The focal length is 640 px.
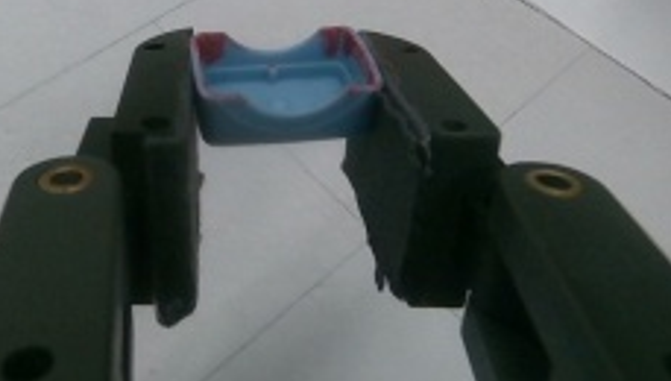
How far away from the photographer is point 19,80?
167 mm

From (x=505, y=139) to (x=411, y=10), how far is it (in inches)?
2.03

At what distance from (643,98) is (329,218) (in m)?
0.102

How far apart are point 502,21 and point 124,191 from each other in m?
0.159

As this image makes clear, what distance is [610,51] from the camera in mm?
205

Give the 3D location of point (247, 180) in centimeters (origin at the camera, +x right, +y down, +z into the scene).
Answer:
(-2.3, -0.3, 16.4)

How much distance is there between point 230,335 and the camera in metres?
0.143

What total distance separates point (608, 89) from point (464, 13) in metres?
0.047

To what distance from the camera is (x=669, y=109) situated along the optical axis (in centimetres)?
19.6

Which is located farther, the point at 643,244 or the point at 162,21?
the point at 162,21

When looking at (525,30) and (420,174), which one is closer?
(420,174)

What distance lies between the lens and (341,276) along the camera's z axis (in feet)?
0.508

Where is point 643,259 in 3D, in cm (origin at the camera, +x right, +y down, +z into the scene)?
(3.0, 0.7, 7.0)

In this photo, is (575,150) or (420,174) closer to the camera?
(420,174)

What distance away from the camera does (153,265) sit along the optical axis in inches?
3.20

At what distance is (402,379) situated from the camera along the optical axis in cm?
14.6

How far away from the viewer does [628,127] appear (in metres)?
0.191

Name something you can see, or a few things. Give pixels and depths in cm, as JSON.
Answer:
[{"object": "blue cap", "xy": [279, 89], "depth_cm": 8.5}]
